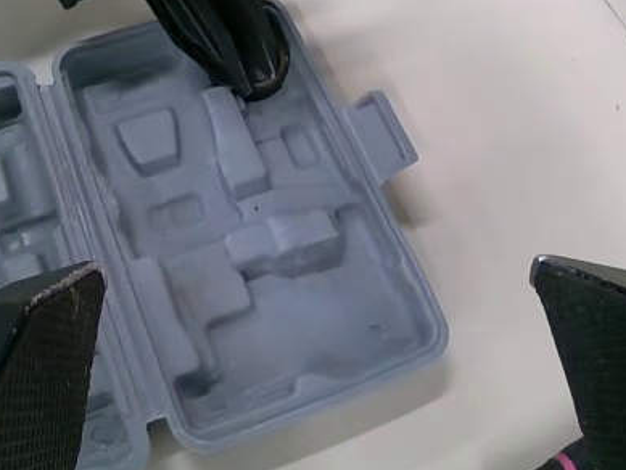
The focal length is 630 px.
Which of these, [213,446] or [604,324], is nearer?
[604,324]

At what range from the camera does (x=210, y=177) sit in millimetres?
289

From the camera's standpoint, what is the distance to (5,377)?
0.064 meters

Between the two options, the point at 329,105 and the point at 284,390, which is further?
the point at 329,105

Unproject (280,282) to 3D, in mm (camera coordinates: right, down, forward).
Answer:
(-14, 21, 277)

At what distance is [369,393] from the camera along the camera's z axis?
0.269 m

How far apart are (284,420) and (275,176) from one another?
0.362 ft

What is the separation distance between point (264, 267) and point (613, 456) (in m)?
0.200

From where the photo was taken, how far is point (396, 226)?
27.9 cm

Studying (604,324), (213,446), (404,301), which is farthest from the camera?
(404,301)

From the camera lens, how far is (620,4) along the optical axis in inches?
14.92

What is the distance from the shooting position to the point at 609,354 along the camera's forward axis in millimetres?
85

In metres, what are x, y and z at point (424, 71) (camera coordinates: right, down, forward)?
(0.058, -0.086, 0.338)

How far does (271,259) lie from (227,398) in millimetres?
61

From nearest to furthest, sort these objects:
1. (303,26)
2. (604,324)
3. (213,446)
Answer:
1. (604,324)
2. (213,446)
3. (303,26)

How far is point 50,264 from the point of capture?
258 millimetres

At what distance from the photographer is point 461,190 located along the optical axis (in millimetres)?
312

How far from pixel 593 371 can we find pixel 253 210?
0.680 feet

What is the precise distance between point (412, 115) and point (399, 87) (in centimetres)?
1.7

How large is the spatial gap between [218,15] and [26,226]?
0.426ft

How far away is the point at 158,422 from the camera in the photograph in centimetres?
25.1

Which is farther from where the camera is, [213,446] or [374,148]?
[374,148]

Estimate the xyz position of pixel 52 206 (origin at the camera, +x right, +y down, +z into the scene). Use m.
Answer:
(-0.115, -0.012, 0.270)
